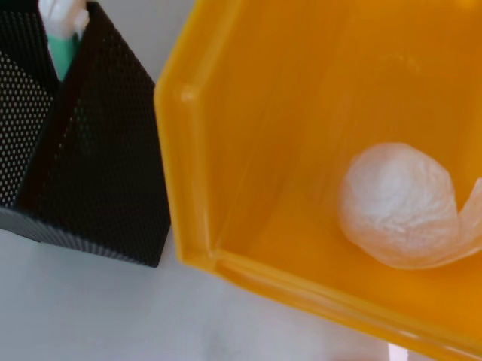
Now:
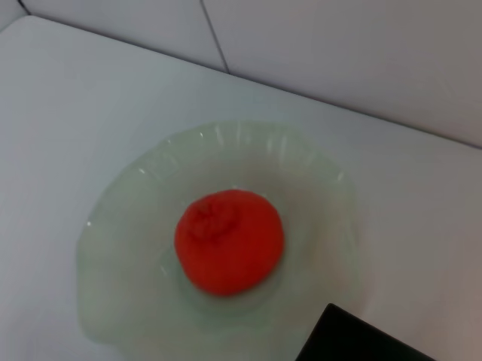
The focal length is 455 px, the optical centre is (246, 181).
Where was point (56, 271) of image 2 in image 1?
out of view
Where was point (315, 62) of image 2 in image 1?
out of view
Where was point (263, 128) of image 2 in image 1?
out of view
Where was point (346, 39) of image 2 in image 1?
out of view
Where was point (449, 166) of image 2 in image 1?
out of view
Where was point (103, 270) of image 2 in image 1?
out of view
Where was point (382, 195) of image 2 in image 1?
out of view
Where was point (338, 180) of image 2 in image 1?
out of view
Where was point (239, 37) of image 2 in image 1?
out of view
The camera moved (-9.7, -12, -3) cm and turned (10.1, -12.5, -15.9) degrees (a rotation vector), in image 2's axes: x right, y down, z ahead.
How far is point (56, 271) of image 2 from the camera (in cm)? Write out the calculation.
Same point in image 1: out of view, so can't triangulate
Depth by eye ≈ 41.8 cm
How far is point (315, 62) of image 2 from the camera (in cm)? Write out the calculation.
Same point in image 1: out of view, so can't triangulate
Depth by eye ≈ 42.3 cm
